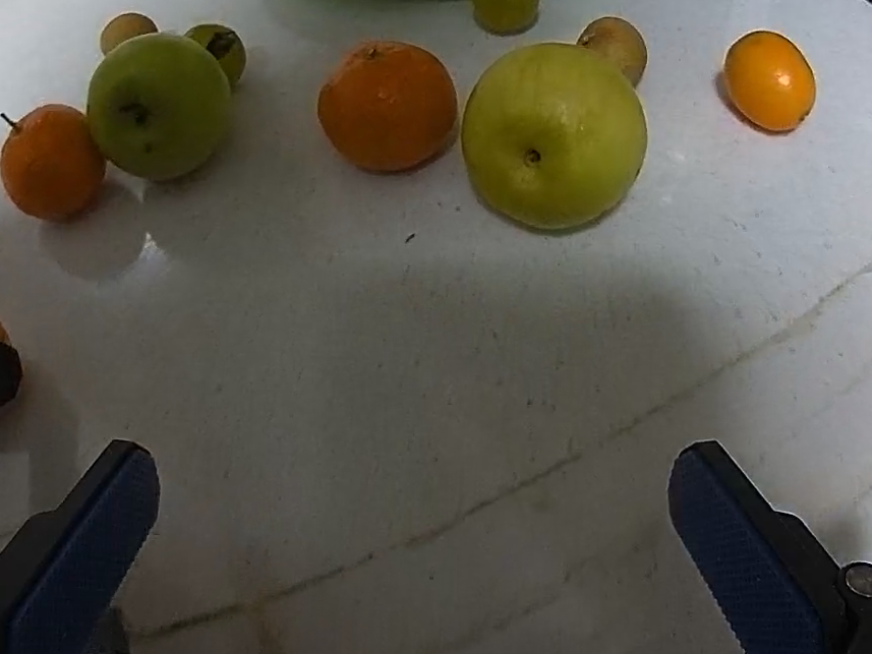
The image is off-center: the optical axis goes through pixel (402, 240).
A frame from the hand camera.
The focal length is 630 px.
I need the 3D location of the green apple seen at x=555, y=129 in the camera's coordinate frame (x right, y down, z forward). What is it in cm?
(3.4, -3.1, 14.7)

